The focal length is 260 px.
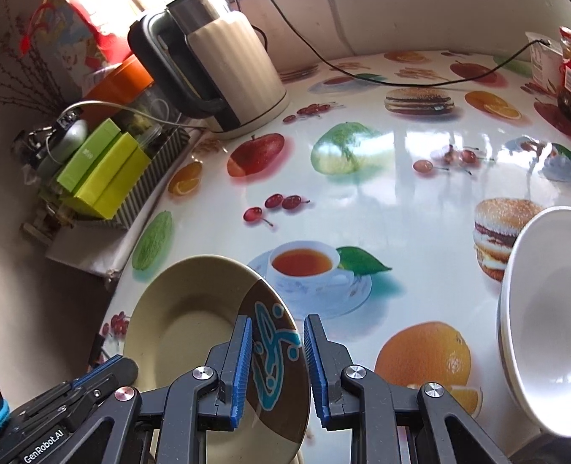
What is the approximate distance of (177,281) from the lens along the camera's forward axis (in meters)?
0.15

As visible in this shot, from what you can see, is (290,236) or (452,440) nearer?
(452,440)

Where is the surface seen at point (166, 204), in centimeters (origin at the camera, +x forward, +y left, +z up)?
(34.7, 17.0, 4.2)

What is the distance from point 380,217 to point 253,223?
0.12m

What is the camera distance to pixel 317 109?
33.5cm

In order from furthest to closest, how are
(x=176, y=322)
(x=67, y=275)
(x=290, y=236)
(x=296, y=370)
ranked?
(x=67, y=275) → (x=290, y=236) → (x=176, y=322) → (x=296, y=370)

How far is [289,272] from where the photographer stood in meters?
0.21

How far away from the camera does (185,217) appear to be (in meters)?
0.31

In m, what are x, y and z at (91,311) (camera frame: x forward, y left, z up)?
(0.826, 0.812, -0.315)

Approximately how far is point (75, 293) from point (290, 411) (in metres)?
1.10

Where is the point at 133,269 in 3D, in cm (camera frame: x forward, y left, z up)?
(30.1, 20.2, -4.7)

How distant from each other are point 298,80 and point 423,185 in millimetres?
343

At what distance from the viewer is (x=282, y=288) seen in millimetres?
201

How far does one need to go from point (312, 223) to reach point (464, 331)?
15.0cm

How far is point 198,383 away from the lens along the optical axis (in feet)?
0.22

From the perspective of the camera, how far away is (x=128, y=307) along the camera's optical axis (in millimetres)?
267

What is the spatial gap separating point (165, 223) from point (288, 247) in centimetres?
19.4

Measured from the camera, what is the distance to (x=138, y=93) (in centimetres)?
39.6

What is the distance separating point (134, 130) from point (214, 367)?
1.802ft

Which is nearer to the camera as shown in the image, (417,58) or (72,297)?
(417,58)

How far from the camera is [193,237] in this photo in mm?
281

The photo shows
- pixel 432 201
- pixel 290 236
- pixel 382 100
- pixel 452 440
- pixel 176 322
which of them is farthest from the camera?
pixel 382 100

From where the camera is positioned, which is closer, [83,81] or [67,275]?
[83,81]
